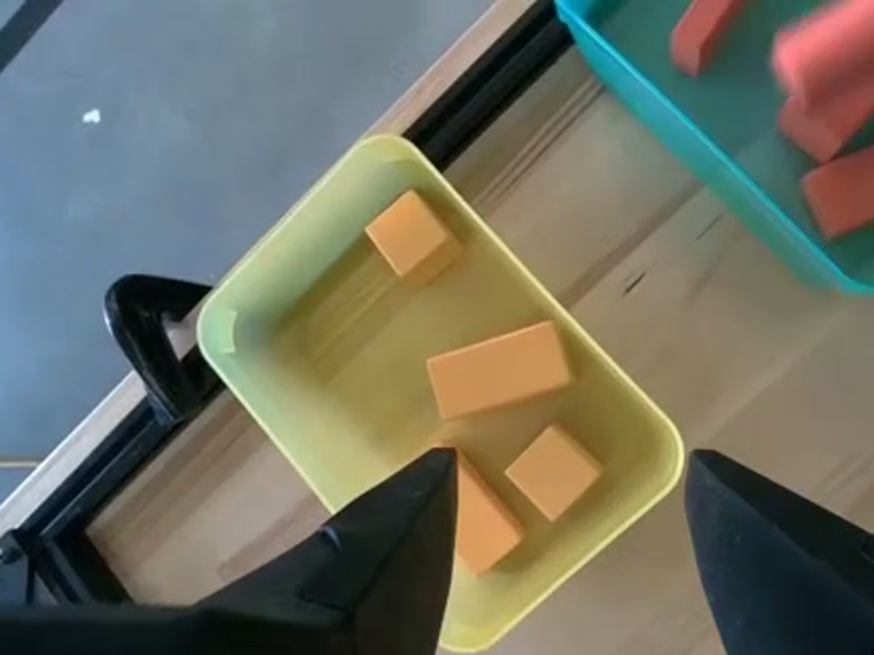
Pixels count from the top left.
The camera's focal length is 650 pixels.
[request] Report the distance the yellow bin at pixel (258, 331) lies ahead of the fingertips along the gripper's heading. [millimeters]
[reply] 208
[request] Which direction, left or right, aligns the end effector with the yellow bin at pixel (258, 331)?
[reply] left
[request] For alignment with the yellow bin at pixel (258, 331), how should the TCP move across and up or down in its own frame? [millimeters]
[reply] 140 left and 36 down
